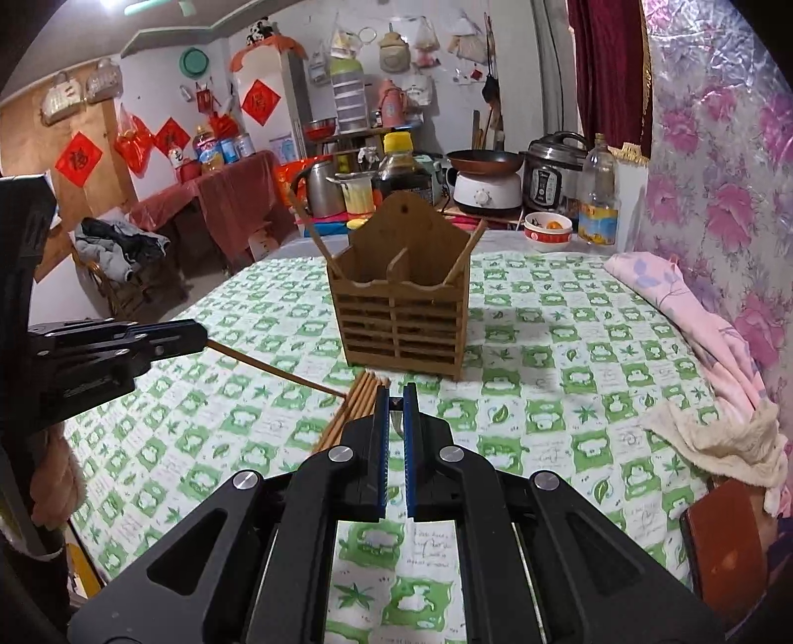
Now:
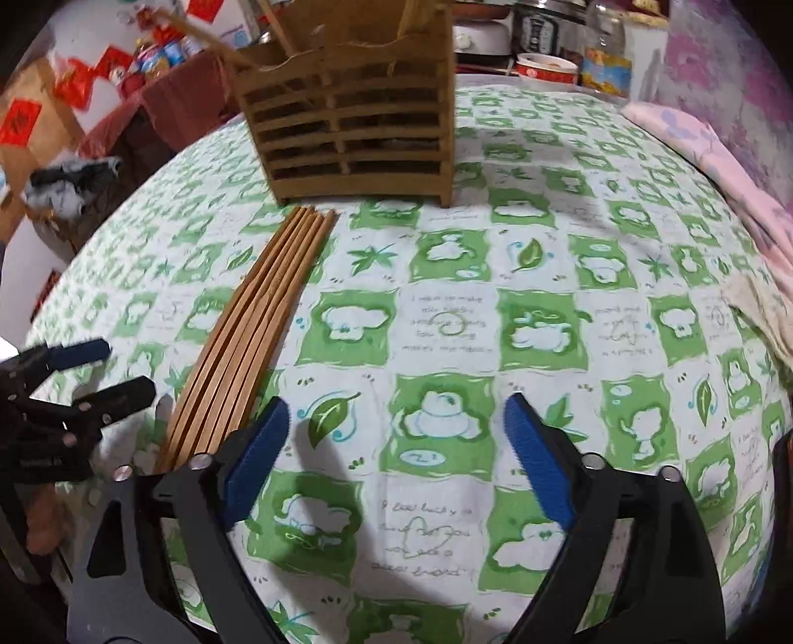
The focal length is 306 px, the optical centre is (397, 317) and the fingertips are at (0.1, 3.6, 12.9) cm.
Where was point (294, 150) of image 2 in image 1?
[365, 337]
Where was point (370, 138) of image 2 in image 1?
[414, 340]
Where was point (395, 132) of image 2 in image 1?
[429, 338]
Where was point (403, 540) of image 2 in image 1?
[423, 549]
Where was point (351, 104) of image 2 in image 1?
[405, 319]
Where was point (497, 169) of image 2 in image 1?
[491, 352]
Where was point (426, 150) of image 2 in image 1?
[446, 350]
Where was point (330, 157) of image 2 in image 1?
[388, 346]
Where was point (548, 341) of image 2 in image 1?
[502, 462]
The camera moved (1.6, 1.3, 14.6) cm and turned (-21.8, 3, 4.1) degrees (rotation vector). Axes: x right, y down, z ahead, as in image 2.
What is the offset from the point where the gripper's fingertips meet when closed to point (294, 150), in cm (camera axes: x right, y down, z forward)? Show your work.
Match in image 1: (365, 337)
Lens distortion: too large to triangulate
Estimated depth ≈ 18.7 cm
Right of the camera ≈ -7.4 cm
Down from the camera ≈ -12.0 cm
From the fingertips = (right, down, depth) - fingertips = (-7.4, -12.0, 18.7) - (0.1, 3.6, 12.9) = (-7.5, -15.6, 5.8) cm
Between the fingers? no
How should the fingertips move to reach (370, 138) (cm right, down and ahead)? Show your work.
Match in image 1: (414, 340)
Lens distortion: too large to triangulate
Estimated depth ≈ 17.4 cm
Right of the camera ≈ -1.7 cm
Down from the camera ≈ -11.6 cm
From the fingertips = (right, down, depth) - fingertips = (-1.7, -11.6, 17.4) - (0.1, 3.6, 12.9) = (-1.8, -15.2, 4.5) cm
Between the fingers? no
